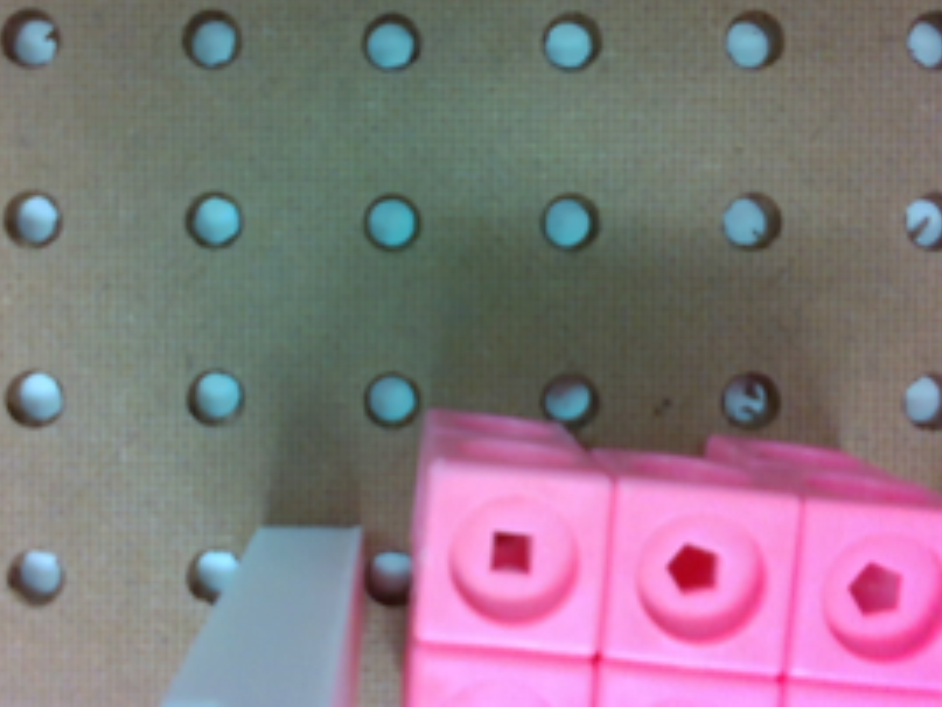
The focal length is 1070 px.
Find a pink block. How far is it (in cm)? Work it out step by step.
Position in the image: (702, 540)
Edge pixels: (677, 667), (699, 461)
Size in pixels = √((699 - 677)² + (667 - 461)²) = 207 px
True size ≈ 2.3 cm
Depth = focal length · true size / size in pixels = 1070 · 2.3 / 207 = 11.9 cm
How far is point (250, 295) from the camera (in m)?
0.152
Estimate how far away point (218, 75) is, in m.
0.151
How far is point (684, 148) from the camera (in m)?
0.151
